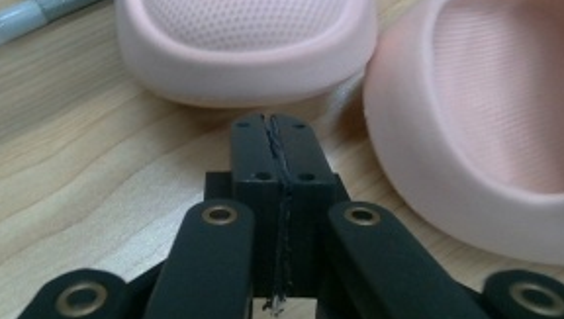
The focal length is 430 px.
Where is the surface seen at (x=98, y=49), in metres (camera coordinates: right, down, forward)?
(-0.075, -0.045, 0.168)

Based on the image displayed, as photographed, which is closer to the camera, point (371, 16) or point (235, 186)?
point (235, 186)

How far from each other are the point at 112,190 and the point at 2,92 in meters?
0.062

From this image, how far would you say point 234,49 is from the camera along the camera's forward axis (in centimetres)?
11.9

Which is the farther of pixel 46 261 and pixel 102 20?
pixel 102 20

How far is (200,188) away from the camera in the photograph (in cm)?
14.7

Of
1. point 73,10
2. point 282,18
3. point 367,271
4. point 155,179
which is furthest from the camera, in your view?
point 73,10

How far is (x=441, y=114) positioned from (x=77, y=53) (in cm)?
13.8

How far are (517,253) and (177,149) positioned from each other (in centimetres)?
11.5

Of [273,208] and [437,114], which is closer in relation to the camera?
[273,208]

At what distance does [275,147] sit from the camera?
0.307ft

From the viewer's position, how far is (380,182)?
0.516ft

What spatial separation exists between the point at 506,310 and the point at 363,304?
0.060 ft

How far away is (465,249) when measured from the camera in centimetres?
15.0

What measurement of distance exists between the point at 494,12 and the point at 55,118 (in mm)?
168

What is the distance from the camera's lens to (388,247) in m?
0.070

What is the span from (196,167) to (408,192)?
71mm

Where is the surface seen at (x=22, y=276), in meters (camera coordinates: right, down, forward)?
(-0.082, 0.037, 0.127)

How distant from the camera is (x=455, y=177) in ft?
0.401

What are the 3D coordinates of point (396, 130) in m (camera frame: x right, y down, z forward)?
(0.034, -0.009, 0.131)

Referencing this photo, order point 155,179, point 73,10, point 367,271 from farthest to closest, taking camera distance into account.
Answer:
point 73,10 → point 155,179 → point 367,271

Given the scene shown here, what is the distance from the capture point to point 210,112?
0.532 feet

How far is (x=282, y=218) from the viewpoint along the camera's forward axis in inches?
3.19
